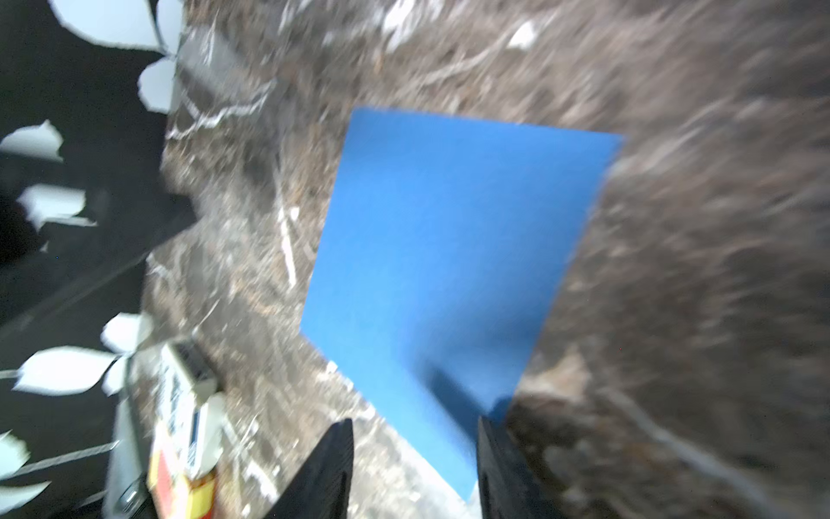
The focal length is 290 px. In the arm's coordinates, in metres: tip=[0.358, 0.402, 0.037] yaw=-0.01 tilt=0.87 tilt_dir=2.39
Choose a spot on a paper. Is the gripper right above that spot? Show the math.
Paper: pixel (448, 247)
Spot straight below the gripper: (444, 415)
Offset right in the picture ≈ 0.003 m
Offset up in the picture ≈ 0.059 m
Picture right, in the arm's axes = (cos(yaw), sin(yaw)) = (cos(-0.01), sin(-0.01)) = (1.000, -0.010)
Picture up, in the arm's axes = (-sin(yaw), cos(yaw)) = (0.010, 1.000)
Move = offset right · picture right + offset up · picture up = 0.003 · (1.000, -0.010) + 0.059 · (0.010, 1.000) = (0.004, 0.059) m
Target = tip + move = (0.358, 0.402) + (0.004, 0.059) = (0.362, 0.461) m
Distance to move = √(0.004² + 0.059²) = 0.059 m
Lined up (within 0.02 m)? 0.059 ≥ 0.02, so no
